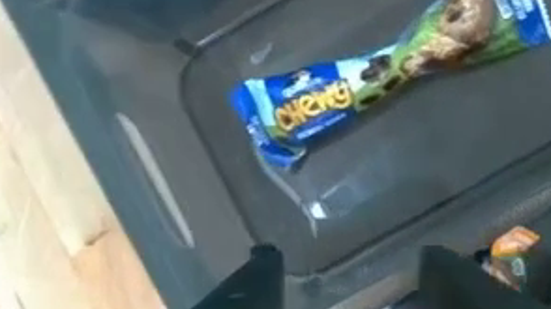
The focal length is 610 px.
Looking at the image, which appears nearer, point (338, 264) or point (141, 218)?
point (338, 264)

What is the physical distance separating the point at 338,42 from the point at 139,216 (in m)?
0.123

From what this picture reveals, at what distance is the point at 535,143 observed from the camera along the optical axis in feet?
0.820

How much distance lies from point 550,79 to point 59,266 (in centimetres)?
24.1

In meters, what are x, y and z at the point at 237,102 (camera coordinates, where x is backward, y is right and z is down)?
(-0.254, -0.015, -0.021)

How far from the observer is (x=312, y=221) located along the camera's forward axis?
0.877 feet

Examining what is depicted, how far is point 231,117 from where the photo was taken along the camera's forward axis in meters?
0.282

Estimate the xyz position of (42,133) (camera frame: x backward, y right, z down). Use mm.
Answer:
(-310, -115, -10)

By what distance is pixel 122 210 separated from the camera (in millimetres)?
295

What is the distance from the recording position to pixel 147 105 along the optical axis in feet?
0.918

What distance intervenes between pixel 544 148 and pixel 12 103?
25.4 cm

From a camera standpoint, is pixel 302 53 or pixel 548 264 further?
pixel 302 53

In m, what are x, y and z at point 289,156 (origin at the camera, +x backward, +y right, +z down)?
(-0.261, 0.006, 0.001)

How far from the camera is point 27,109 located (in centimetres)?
31.3

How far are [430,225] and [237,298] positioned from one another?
18.9 cm

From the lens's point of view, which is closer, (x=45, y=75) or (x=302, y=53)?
(x=302, y=53)

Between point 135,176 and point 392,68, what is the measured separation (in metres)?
0.131

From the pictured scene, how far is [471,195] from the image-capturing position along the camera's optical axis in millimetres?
254

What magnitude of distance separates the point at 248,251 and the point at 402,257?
0.068 meters

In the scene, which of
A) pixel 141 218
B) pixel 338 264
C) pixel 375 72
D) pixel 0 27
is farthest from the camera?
pixel 0 27

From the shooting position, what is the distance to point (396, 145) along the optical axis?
0.261m

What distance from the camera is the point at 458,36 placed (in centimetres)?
23.8

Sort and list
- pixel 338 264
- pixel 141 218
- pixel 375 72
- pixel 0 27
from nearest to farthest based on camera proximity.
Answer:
pixel 375 72
pixel 338 264
pixel 141 218
pixel 0 27
